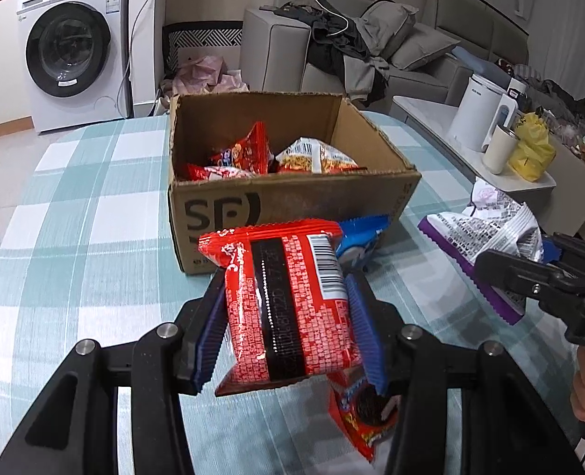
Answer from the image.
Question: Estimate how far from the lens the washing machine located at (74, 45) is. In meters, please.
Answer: Close to 1.135 m.

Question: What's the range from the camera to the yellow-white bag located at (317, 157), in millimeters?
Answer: The camera is 334 mm from the yellow-white bag located at (317, 157).

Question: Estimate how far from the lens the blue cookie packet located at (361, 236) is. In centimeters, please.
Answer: About 25.8 cm from the camera.

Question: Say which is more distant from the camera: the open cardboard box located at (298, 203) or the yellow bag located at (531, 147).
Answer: The yellow bag is further.

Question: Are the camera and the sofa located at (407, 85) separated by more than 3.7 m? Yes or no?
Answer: No.

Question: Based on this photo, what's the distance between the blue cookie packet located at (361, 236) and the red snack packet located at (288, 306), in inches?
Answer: About 6.7 in.

